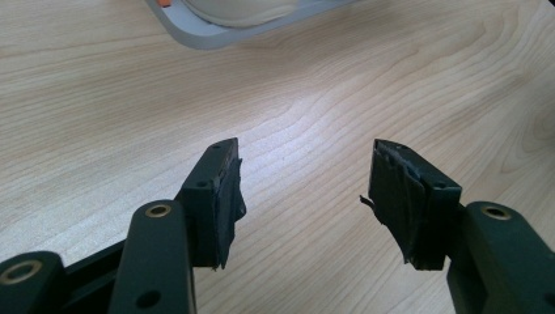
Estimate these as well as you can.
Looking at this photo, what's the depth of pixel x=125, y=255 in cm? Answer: About 5.6cm from the camera.
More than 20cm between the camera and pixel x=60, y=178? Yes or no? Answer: No.
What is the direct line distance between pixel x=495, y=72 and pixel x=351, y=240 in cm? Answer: That's roughly 26.3cm.
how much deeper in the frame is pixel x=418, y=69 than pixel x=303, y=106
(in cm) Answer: Pixel x=418, y=69 sits 5.8cm further back.
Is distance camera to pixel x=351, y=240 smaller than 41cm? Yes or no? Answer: Yes.
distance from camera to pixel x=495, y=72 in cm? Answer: It's 29.4cm away.
